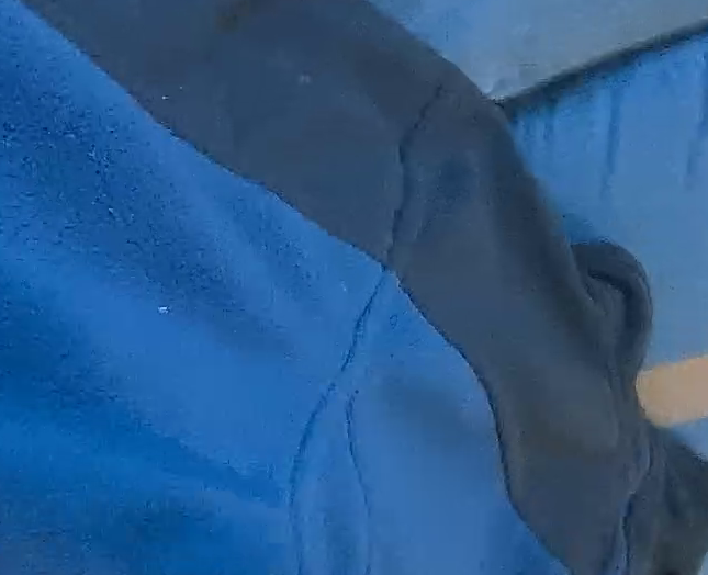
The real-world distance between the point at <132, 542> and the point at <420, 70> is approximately 0.23 m.
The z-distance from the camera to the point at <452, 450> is 0.26 m.
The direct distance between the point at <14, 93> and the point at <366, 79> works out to 0.15 m.
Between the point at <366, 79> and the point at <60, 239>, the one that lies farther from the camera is the point at <366, 79>.
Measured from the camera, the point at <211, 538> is 0.13 m away.
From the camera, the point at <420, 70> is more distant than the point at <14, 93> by 0.17 m.
